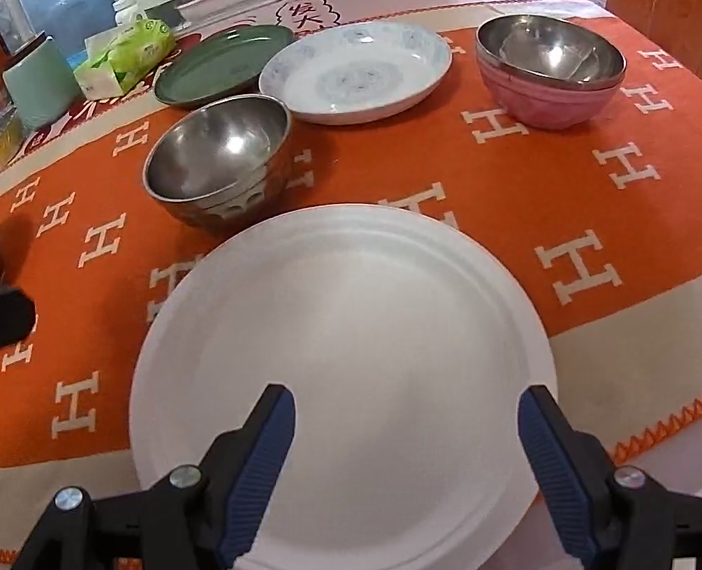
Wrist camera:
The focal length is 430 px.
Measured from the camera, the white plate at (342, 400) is 216 mm away.
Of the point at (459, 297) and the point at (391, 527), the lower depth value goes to the point at (391, 527).
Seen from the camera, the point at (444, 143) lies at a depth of 309 mm.
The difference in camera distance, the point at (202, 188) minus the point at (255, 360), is 48 mm.
